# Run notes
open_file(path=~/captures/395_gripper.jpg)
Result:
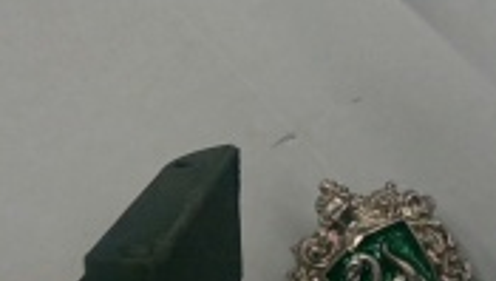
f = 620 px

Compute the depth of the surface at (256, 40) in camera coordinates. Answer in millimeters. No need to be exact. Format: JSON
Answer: {"answer_mm": 156}
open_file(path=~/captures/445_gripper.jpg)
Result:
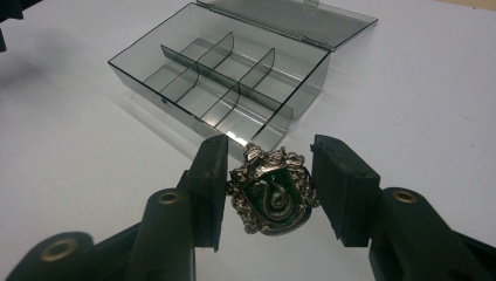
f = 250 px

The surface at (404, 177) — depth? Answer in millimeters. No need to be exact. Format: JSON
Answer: {"answer_mm": 197}
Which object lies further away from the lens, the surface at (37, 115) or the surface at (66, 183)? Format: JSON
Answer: {"answer": "surface at (37, 115)"}
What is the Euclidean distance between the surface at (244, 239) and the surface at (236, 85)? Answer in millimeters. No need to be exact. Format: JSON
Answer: {"answer_mm": 138}
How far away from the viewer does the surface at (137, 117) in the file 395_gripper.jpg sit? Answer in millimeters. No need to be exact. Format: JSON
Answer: {"answer_mm": 150}
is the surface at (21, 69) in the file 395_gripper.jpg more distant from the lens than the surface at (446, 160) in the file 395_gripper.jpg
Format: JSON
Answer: {"answer": true}
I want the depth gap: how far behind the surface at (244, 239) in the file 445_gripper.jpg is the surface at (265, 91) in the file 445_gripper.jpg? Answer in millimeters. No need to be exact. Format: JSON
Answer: {"answer_mm": 73}
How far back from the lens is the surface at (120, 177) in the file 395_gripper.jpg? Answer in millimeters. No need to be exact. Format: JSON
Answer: {"answer_mm": 144}
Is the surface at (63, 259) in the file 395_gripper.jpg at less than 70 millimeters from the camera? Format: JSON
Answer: {"answer": false}
